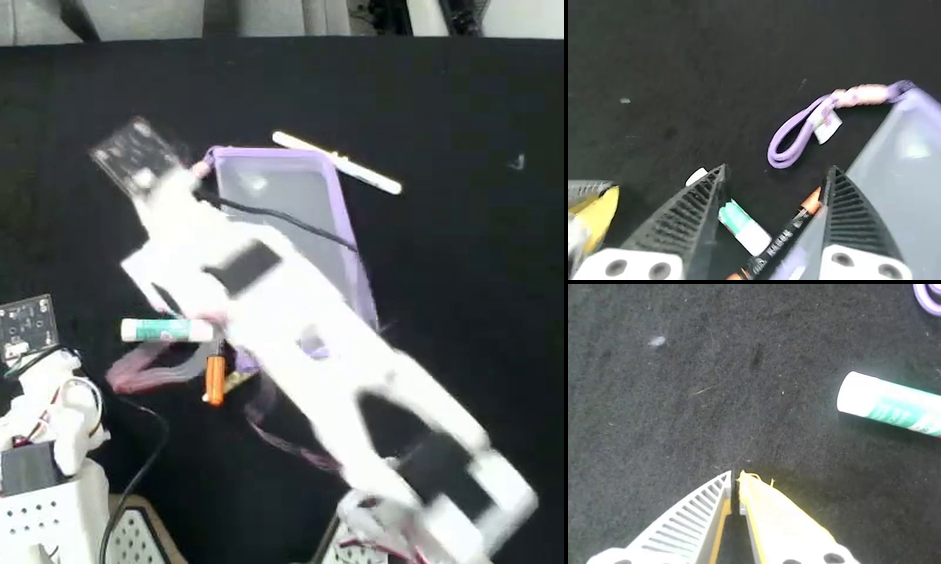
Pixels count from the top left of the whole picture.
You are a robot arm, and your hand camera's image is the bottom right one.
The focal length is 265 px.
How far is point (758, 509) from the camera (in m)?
0.101
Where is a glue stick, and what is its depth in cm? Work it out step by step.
Position in the image: (891, 409)
Opposite edges: (887, 423), (897, 384)
Span in the image = √((897 − 887)² + (423 − 384)²) = 40 px
Actual span ≈ 2.1 cm
Depth = focal length × actual span ÷ span in the image = 265 × 2.1 ÷ 40 = 13.9 cm
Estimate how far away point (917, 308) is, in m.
0.161
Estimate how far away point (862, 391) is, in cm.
13.9
